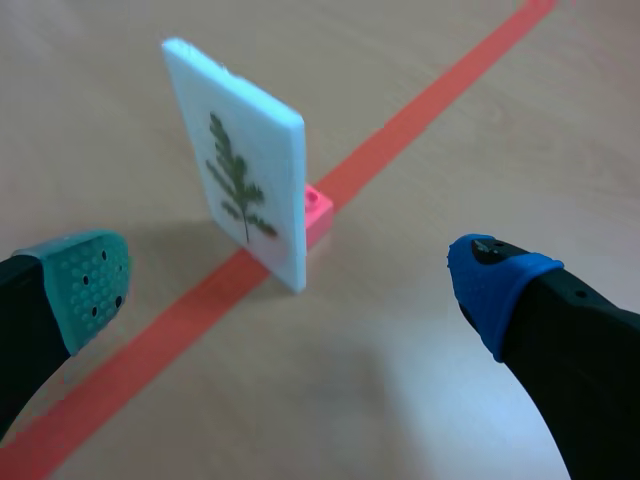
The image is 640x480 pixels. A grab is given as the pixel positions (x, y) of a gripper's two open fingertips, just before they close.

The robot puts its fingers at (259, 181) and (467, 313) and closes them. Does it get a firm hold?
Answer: No

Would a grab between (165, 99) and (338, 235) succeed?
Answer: Yes

